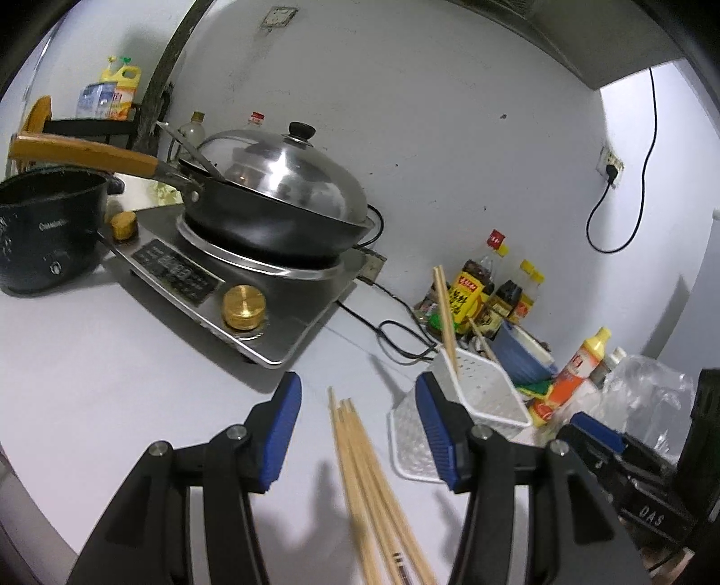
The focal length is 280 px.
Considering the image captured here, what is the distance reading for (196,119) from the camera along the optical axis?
0.521 m

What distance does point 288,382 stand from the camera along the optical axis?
0.111 m

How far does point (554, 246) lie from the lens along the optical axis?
0.557m

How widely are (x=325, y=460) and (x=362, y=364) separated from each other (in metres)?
0.176

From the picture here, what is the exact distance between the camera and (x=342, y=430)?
26.9 centimetres

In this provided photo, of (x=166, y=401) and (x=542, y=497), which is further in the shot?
(x=166, y=401)

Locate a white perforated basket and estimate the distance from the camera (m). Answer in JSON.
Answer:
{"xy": [488, 394], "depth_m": 0.296}

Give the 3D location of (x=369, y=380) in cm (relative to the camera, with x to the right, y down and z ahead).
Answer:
(1.8, 10.1, 36.8)

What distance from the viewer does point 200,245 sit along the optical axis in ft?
0.964

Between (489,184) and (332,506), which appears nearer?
(332,506)

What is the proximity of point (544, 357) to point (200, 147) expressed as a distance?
0.651 meters

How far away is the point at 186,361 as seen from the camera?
0.825 ft

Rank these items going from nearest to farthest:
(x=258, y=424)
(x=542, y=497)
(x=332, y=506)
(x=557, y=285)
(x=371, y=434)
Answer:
(x=542, y=497), (x=258, y=424), (x=332, y=506), (x=371, y=434), (x=557, y=285)

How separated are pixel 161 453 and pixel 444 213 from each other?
2.141 feet

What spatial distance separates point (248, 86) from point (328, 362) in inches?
29.80

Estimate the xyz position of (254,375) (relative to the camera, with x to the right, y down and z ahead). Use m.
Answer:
(-0.113, 0.077, 0.285)

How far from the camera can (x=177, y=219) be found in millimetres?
325

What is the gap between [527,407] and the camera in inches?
18.18
